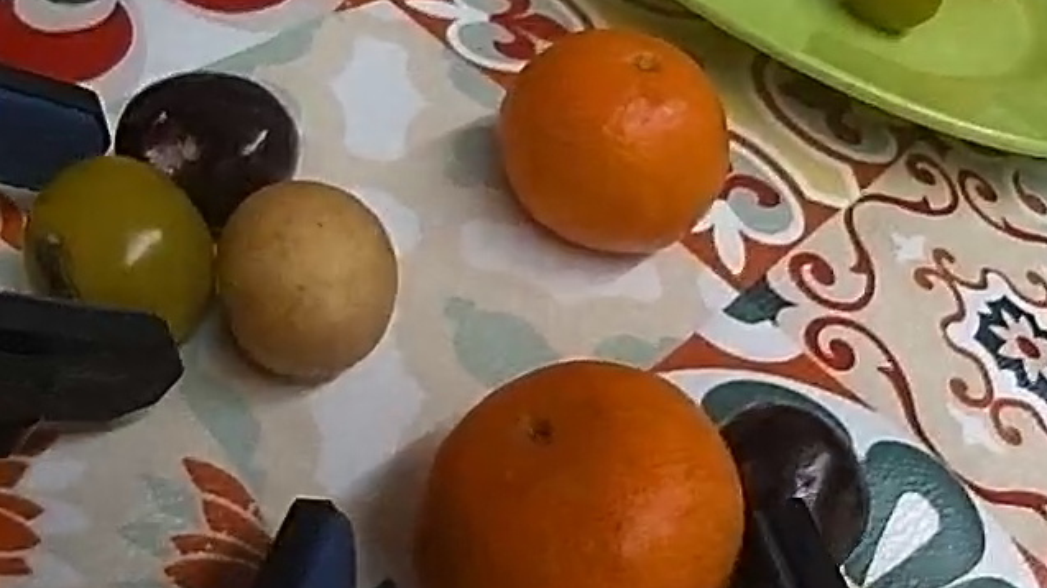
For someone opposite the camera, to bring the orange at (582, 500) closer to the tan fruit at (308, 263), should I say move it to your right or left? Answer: Right
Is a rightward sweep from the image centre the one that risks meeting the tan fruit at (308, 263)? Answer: No
